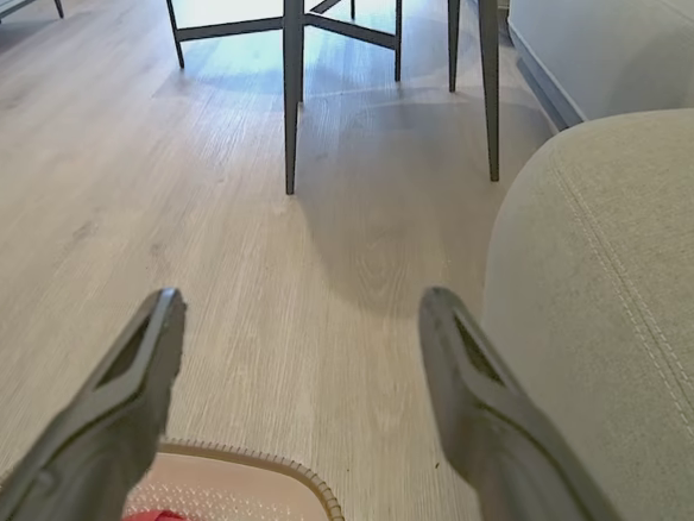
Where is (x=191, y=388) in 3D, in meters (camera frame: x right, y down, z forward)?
(-0.200, 0.164, 0.762)

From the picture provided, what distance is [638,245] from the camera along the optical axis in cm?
38.8

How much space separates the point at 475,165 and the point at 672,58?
1.429 ft

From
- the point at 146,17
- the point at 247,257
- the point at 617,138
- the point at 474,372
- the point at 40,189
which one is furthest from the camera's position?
the point at 146,17

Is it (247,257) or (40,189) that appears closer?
(247,257)

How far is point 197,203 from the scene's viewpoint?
44.67 inches

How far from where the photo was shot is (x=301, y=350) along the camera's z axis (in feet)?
2.652

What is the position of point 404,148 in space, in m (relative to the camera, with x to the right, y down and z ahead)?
(0.122, -0.242, 1.259)

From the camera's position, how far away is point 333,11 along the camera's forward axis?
6.732ft

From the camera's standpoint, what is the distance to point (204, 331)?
84.4 cm

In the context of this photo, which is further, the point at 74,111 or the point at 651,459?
the point at 74,111

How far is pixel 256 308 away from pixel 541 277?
51.2cm

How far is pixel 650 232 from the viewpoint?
0.391 metres

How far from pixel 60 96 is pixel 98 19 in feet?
3.136

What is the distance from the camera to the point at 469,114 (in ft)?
4.484

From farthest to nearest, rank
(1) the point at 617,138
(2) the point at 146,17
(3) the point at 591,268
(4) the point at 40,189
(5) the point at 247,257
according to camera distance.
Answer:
1. (2) the point at 146,17
2. (4) the point at 40,189
3. (5) the point at 247,257
4. (1) the point at 617,138
5. (3) the point at 591,268

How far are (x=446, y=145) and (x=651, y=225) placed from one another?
889 mm

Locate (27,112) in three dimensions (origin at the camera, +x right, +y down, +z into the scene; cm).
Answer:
(-92.0, -42.6, 159.6)

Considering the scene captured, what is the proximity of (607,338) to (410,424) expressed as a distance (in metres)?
0.377

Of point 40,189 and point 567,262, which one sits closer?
point 567,262

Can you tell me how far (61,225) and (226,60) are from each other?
3.084ft

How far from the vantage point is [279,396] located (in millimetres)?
750

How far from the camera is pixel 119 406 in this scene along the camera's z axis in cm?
8.4
